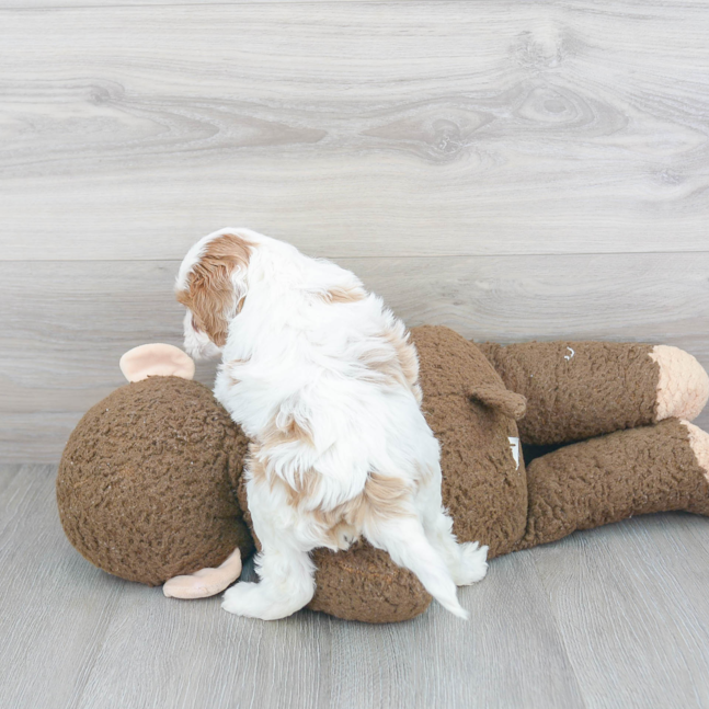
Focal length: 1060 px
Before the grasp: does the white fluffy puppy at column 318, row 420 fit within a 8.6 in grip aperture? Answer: yes
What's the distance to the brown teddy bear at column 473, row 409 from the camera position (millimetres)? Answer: approx. 891 mm
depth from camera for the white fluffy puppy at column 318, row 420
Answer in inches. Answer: approx. 29.8 in
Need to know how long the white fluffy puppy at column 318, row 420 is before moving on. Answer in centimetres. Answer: approx. 33.1 cm
